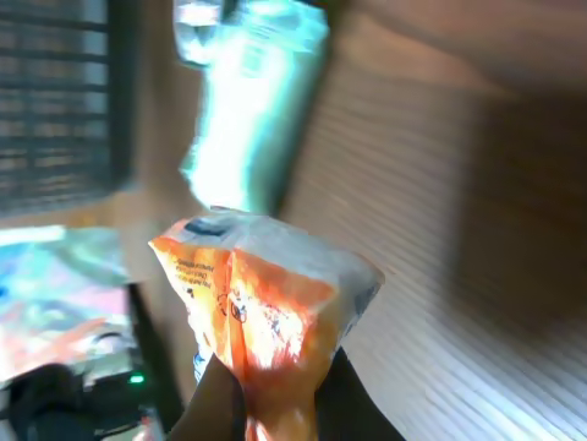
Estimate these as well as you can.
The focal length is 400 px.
* **depth reading for point [133, 357]:** 522 millimetres
* **nearer item, point [570, 315] vs point [369, 364]:** point [570, 315]
* **viewer distance to point [499, 273]:** 114 millimetres
* **camera depth of point [109, 267]:** 1002 millimetres
* **point [229, 137] distance from lens:** 187 millimetres
* **d(point [570, 315], point [514, 270]):** 16 millimetres
* **point [514, 270] camera distance:** 111 millimetres
